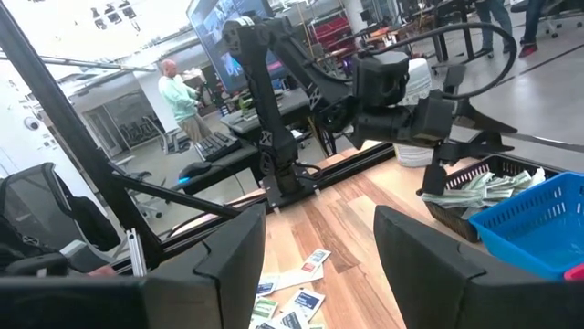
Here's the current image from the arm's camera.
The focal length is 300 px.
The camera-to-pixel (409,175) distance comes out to 64.2 cm.
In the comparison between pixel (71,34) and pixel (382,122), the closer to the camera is pixel (382,122).
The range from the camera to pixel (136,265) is 62.4 cm.
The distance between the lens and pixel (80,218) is 134.2 cm.
